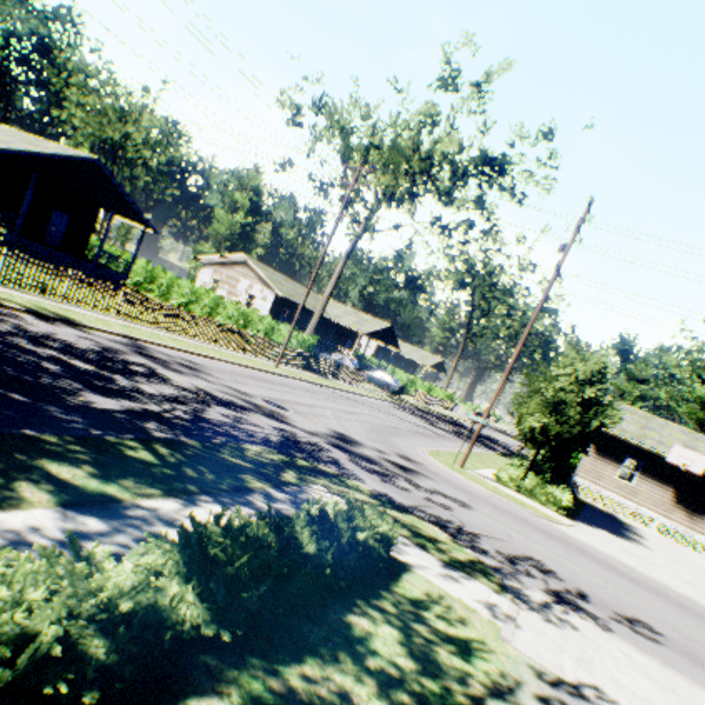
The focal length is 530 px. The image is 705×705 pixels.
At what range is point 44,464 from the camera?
651 centimetres

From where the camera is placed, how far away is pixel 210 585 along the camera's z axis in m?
4.43

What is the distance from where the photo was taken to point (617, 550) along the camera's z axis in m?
19.5

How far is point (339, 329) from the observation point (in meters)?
64.1

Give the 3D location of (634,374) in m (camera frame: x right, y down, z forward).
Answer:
(35.40, 3.15, 70.14)

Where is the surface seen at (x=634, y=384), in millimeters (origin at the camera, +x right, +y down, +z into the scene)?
(35206, 4379, 69599)

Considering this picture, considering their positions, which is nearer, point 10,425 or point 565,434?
point 10,425

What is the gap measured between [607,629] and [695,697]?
5.68ft

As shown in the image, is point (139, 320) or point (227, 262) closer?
point (139, 320)

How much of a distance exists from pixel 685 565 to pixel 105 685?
90.2 feet

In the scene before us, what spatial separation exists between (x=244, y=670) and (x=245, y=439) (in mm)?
8064

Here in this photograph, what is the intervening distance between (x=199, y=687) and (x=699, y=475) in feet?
114

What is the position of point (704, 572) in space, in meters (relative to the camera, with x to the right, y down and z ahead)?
(16.09, 10.20, 24.55)

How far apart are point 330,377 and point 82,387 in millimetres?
29228

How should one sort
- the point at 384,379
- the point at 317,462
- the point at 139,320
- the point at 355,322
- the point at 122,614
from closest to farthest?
1. the point at 122,614
2. the point at 317,462
3. the point at 139,320
4. the point at 384,379
5. the point at 355,322

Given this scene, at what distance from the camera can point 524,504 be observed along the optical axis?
2055cm

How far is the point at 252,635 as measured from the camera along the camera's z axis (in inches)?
199

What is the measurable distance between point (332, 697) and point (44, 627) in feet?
9.09

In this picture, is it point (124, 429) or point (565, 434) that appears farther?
point (565, 434)

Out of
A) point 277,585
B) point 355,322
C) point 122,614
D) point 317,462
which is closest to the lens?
point 122,614

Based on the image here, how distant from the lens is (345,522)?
7174 mm

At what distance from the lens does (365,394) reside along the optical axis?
127ft

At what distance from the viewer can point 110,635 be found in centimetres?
366
